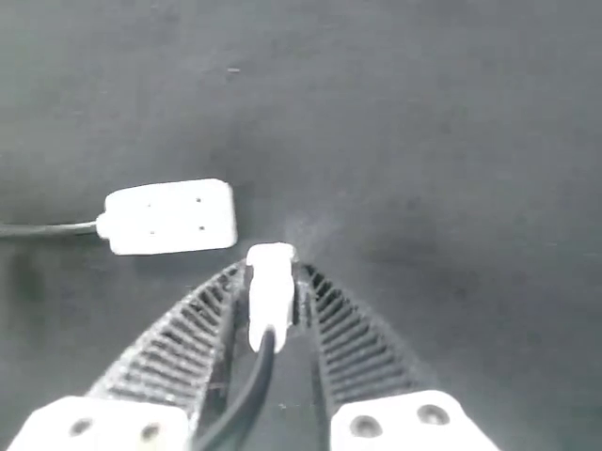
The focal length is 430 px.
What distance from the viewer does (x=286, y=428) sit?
189 millimetres

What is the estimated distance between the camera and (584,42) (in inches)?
7.68

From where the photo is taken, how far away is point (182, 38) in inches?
8.22

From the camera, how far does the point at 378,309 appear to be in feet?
0.626

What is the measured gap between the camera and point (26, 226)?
206 millimetres

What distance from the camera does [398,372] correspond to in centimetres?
8.7

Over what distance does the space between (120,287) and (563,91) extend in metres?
0.222

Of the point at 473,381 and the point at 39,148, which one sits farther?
the point at 39,148

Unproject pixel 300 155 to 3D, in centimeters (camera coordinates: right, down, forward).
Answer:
(0.2, -3.0, 20.0)

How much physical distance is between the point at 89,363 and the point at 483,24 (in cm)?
24.1

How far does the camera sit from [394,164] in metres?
0.196

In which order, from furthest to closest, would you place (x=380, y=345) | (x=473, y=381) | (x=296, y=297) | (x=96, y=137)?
(x=96, y=137), (x=473, y=381), (x=296, y=297), (x=380, y=345)

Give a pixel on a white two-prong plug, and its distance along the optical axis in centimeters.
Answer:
(271, 290), 11.7 centimeters

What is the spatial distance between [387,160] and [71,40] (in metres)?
0.166

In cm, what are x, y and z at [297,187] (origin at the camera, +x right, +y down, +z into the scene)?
(0.1, -1.5, 19.9)

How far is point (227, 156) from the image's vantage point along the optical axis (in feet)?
0.663

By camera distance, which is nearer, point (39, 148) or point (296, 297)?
point (296, 297)

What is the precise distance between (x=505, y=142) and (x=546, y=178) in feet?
0.078
